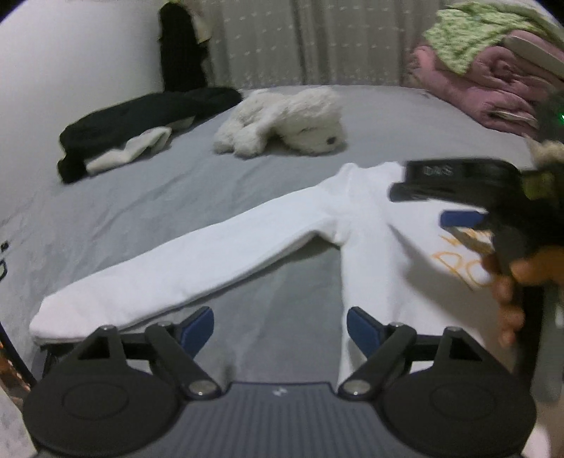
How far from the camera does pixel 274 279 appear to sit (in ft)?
0.721

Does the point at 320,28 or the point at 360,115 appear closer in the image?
the point at 360,115

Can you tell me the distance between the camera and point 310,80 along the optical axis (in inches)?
69.76

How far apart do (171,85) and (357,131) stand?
76.99 inches

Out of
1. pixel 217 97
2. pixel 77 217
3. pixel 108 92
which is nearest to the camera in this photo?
pixel 77 217

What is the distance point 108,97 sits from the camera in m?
1.283

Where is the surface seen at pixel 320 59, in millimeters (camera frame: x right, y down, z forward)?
(313, -1459, 1641)

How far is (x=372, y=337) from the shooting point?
10.7 cm

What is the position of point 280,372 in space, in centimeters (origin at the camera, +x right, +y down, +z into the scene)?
(0.0, 8.2, 15.9)

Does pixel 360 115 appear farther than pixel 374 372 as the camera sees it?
Yes

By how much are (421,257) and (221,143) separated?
402mm

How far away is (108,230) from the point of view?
12.46 inches

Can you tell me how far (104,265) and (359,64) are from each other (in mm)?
2151

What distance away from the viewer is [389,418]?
0.153 feet

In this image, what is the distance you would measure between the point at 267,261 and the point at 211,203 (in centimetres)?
14.6

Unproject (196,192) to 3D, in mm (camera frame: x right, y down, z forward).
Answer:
(-120, -80, 360)

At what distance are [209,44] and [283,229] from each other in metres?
2.299

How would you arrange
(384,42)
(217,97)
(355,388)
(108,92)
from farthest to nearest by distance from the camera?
(384,42) → (108,92) → (217,97) → (355,388)

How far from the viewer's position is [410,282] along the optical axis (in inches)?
7.78

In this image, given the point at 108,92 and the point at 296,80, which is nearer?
the point at 108,92

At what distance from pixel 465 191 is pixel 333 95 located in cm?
34.4

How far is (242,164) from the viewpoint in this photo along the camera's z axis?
1.351 feet

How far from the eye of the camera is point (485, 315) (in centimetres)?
15.9
